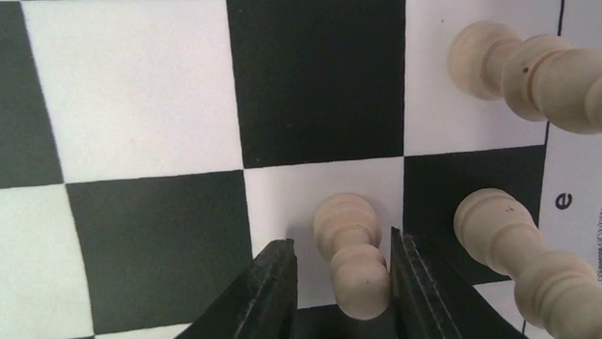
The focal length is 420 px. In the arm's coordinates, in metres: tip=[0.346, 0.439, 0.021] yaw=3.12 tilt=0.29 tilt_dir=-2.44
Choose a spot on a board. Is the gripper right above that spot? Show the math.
Board: at (196, 28)
Spot straight below the gripper: (352, 261)
Error right in the picture ~ -0.030 m
Error up in the picture ~ 0.053 m
Picture right, in the arm's axes = (cos(yaw), sin(yaw)) = (cos(3.12), sin(3.12)) = (-1.000, 0.022)
Picture up, in the arm's axes = (-sin(yaw), cos(yaw)) = (-0.022, -1.000)
Move = error right * picture right + error up * picture up = -0.030 * (-1.000, 0.022) + 0.053 * (-0.022, -1.000) = (0.029, -0.054) m
New position = tip + move = (0.346, 0.439) + (0.029, -0.054) = (0.375, 0.385) m
Length of the move = sqrt(0.029**2 + (-0.054)**2) = 0.061 m
Lined up (within 0.02 m)? 0.061 >= 0.02, so no
